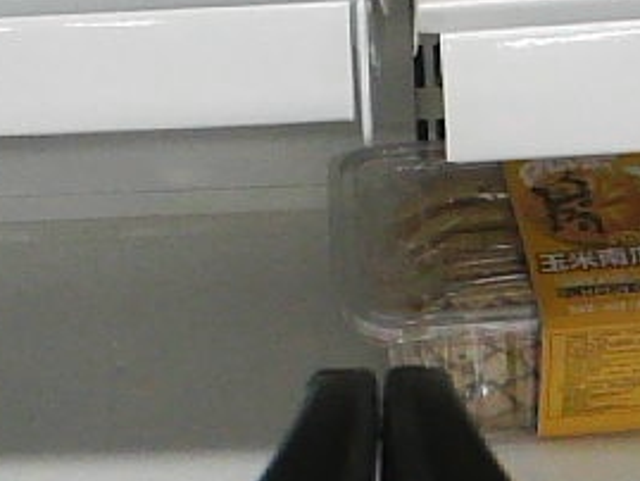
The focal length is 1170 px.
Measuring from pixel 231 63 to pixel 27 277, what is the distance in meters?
0.47

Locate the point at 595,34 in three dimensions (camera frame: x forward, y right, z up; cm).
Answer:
(24.2, 5.8, 4.3)

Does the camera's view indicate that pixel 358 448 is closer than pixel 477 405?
Yes

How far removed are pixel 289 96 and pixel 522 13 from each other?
2.40 inches

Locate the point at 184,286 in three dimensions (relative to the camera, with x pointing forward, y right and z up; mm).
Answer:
(687, -78, -27)

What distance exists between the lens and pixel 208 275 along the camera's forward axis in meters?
0.69

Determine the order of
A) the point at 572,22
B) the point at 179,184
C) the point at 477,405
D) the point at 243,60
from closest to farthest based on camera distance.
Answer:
the point at 572,22, the point at 243,60, the point at 477,405, the point at 179,184

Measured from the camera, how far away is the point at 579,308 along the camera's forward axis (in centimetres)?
48.6

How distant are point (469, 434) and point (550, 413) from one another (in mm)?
441

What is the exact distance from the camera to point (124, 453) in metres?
0.58

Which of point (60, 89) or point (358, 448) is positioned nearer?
point (358, 448)

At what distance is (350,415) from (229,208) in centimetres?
64.1

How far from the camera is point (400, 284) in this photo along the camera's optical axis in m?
0.52

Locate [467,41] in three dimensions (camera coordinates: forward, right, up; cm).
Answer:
(24.4, 3.1, 4.2)

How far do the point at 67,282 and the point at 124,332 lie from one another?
65 mm

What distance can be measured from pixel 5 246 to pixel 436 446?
2.222 feet

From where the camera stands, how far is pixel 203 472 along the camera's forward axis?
0.56m

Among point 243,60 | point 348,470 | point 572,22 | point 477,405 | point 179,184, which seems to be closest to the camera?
point 348,470

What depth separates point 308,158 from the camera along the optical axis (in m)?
0.72

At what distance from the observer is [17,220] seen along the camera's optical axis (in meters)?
0.77

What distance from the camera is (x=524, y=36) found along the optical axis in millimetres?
243

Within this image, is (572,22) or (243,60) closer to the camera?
(572,22)

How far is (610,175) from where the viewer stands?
21.97 inches
